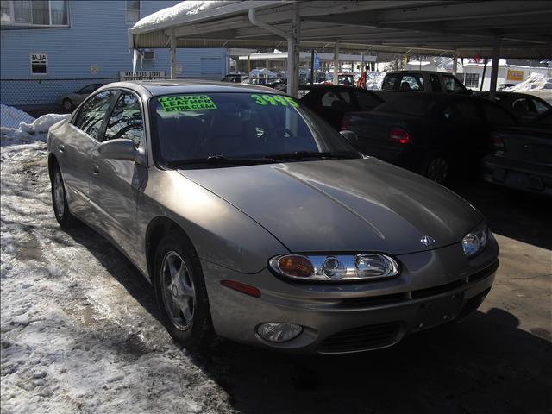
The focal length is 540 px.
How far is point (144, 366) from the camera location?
304 cm

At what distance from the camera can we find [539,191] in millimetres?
6137

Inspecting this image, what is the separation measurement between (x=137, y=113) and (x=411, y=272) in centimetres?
237

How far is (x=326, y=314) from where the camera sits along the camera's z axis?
2.56 m

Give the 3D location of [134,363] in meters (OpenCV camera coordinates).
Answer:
(-0.81, 0.89, 3.07)

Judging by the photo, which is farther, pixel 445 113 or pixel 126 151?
pixel 445 113

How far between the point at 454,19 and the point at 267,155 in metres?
6.93

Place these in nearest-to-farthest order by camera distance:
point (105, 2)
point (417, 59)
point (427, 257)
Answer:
1. point (427, 257)
2. point (105, 2)
3. point (417, 59)

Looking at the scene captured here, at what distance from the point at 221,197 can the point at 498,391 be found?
72.9 inches

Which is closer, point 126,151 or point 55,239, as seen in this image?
point 126,151

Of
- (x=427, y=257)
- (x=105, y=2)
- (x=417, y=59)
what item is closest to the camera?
(x=427, y=257)

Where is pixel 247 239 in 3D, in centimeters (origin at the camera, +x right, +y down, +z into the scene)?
(-14, 16, 270)

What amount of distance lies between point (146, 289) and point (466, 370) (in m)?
2.34

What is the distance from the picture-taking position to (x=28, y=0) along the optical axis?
940 inches

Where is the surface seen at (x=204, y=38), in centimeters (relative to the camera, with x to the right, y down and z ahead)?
(-200, -474, 1514)

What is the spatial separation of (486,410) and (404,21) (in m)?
7.92

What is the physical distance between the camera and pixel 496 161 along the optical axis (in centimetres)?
671

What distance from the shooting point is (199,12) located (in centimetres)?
1031

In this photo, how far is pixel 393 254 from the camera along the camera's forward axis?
2.71 metres

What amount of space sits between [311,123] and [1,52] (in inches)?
937

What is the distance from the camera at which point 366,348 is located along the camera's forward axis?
2729mm

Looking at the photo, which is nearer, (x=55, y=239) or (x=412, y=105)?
(x=55, y=239)

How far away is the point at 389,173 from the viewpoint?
3.77 meters
